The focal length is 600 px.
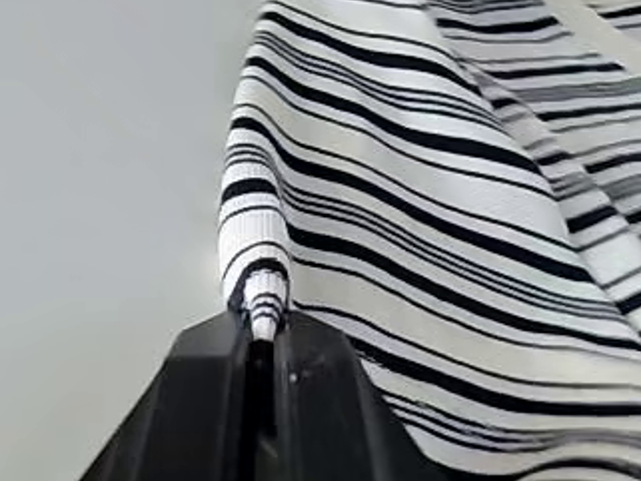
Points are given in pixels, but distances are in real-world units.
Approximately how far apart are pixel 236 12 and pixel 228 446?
0.424 feet

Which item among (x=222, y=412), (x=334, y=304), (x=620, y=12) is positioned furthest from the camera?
(x=620, y=12)

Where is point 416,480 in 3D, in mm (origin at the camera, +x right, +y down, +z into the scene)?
(10, 25, 61)

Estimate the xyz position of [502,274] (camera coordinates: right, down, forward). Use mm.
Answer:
(38, 7, 131)

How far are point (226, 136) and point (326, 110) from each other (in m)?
0.03

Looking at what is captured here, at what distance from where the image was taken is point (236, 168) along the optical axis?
0.406 ft

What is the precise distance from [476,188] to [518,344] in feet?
0.13

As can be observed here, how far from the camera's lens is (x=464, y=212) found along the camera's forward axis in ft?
0.45

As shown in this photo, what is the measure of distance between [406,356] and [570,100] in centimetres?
12.8

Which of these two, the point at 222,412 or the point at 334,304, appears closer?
the point at 222,412

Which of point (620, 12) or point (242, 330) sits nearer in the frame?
point (242, 330)

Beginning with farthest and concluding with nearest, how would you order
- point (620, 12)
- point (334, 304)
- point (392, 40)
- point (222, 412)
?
point (620, 12)
point (392, 40)
point (334, 304)
point (222, 412)

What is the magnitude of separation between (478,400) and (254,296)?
0.05 m

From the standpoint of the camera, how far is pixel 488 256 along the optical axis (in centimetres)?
13.3

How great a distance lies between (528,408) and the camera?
0.11m

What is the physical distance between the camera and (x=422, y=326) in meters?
0.12

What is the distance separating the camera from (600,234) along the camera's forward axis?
15.4 centimetres

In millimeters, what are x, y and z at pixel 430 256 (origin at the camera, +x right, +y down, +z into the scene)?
(23, 4, 129)

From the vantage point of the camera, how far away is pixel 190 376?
0.227ft

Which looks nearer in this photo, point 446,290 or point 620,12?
point 446,290

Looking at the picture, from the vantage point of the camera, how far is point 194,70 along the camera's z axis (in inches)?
5.63

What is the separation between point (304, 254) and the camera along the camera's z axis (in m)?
0.12

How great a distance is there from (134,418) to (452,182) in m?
0.10
